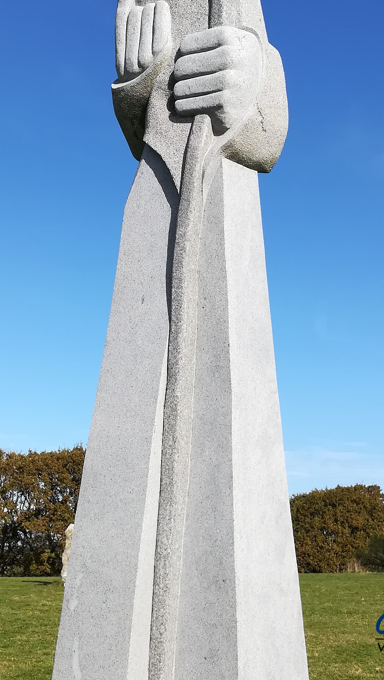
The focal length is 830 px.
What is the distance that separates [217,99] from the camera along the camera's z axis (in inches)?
151

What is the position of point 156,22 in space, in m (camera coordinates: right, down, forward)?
(-0.18, -1.57, 4.13)

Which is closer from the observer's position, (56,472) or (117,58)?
(117,58)

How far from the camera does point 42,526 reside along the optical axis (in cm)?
2388

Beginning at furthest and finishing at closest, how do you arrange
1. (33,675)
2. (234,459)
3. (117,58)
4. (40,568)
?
(40,568) → (33,675) → (117,58) → (234,459)

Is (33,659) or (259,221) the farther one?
(33,659)

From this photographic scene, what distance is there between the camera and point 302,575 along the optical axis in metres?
20.2

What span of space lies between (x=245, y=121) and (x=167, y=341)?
109 cm

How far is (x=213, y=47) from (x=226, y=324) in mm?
1316

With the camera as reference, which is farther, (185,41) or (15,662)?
(15,662)

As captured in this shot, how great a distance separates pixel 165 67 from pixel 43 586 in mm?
13304

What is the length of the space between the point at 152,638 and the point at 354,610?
9586 mm

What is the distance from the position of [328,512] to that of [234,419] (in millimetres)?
23404

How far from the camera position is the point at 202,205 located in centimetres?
388

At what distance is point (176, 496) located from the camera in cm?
363

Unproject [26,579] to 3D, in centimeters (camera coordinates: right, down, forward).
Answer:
(-351, 509, 1750)

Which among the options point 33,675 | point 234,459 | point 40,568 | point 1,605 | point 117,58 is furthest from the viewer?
point 40,568

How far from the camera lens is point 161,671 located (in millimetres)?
3513

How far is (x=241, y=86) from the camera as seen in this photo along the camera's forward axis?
385cm

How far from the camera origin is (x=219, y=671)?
11.1ft

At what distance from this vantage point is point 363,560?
85.0ft

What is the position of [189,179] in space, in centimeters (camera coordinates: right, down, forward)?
(-1, -74, 386)

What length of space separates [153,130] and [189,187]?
1.49 feet
